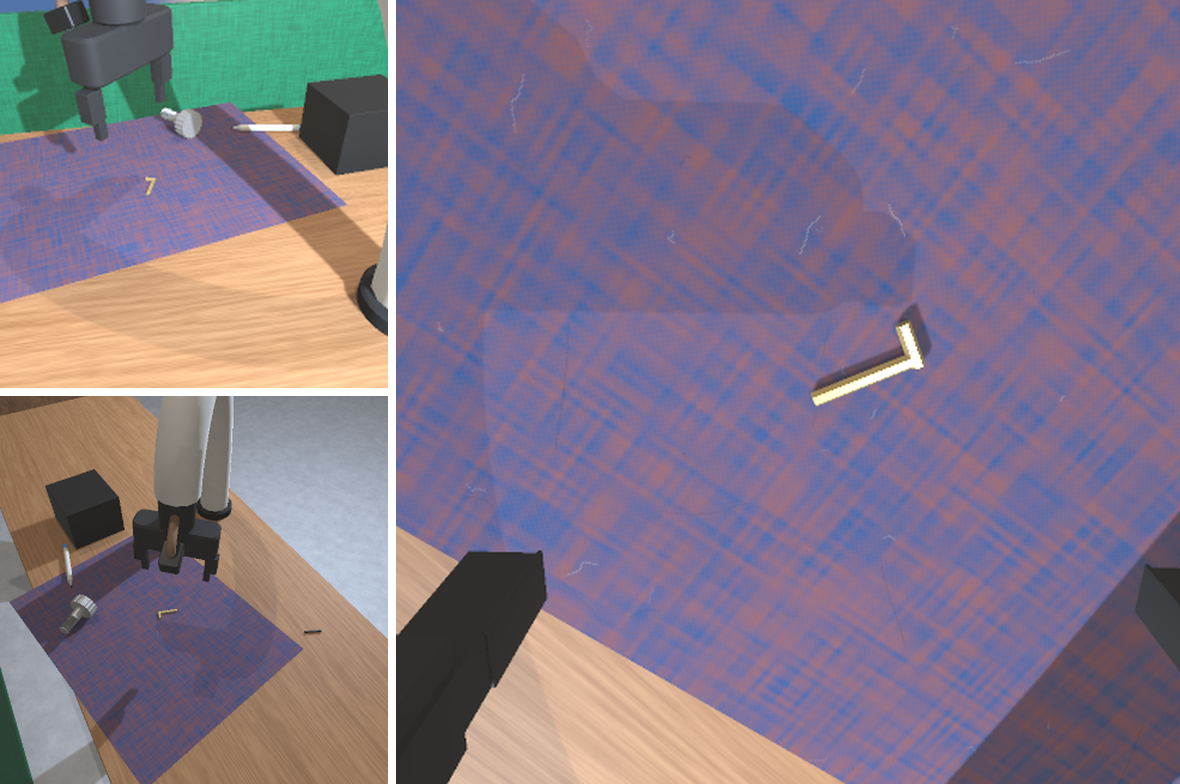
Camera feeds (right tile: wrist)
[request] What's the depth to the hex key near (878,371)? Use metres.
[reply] About 0.22 m
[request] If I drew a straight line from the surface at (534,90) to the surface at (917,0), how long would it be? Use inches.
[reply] About 4 in
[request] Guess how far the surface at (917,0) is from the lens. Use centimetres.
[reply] About 19 cm
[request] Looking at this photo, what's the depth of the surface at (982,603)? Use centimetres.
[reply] About 26 cm
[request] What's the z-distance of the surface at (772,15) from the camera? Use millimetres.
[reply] About 195 mm
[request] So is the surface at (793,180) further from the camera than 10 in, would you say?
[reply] No
